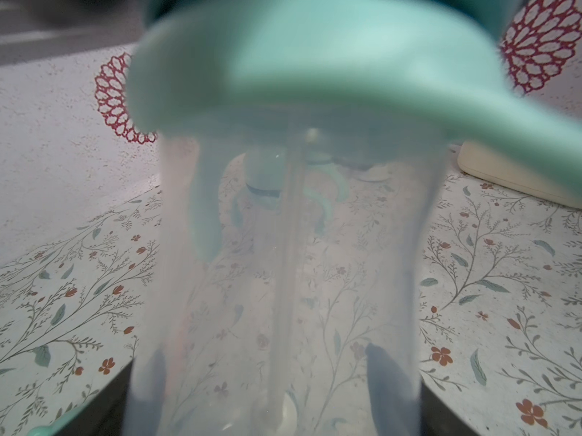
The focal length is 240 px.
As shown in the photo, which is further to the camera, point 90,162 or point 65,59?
point 90,162

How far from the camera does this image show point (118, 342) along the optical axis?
0.279m

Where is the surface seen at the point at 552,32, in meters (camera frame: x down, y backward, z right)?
(-0.289, -0.442, 0.432)

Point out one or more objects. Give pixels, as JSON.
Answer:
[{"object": "mint two-handled ring", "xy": [315, 68]}, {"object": "clear baby bottle", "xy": [286, 282]}]

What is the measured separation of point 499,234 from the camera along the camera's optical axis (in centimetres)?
36.6

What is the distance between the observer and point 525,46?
46.4 cm

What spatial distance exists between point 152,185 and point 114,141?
12.1 centimetres

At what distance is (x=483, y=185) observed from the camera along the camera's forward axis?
17.78 inches

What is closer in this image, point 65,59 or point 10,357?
point 10,357

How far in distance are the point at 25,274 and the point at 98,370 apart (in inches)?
10.21

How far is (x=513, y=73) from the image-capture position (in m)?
0.488

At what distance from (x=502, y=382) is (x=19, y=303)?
59.1 cm

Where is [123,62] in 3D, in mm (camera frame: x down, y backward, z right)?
(-293, -458, -334)

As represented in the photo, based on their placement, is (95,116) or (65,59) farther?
(95,116)

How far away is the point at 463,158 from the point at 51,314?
0.695m

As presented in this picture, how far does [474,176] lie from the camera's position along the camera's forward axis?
1.540 ft

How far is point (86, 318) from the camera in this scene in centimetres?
30.5

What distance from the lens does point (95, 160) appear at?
47.3 centimetres
